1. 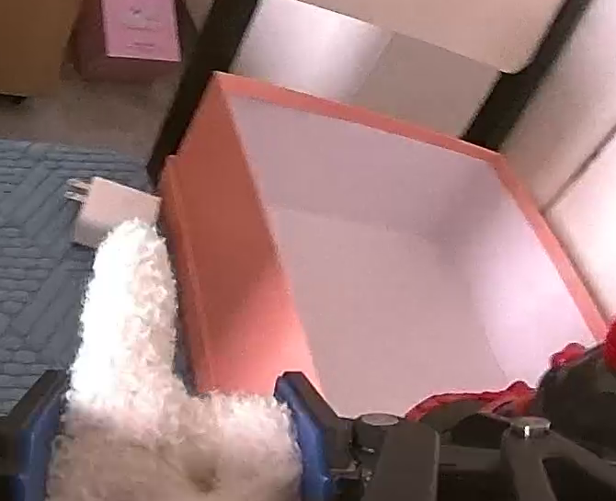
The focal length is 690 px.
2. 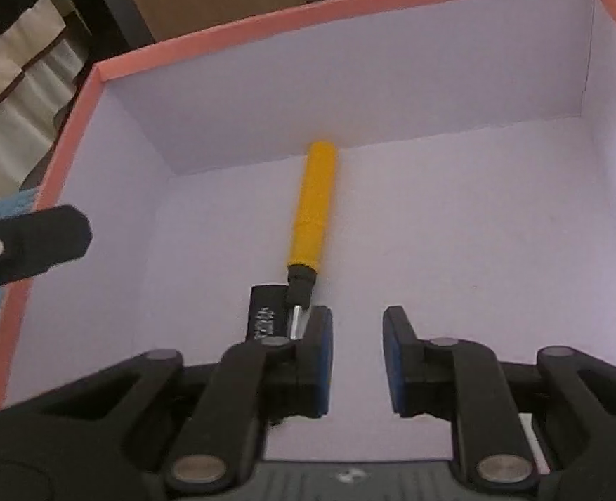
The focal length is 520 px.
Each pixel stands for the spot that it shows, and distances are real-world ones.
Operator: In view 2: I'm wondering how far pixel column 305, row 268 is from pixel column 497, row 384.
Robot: 8.6 in
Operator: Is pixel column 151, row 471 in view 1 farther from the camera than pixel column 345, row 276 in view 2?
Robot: Nope
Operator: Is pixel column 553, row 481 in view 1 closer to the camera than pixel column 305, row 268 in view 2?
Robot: Yep
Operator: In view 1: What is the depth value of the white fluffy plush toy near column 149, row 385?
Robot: 5.2 in
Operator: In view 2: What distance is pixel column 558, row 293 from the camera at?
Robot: 10.1 in
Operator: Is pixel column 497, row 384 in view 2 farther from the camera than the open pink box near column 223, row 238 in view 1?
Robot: Nope
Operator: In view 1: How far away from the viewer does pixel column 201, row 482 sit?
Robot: 4.9 in
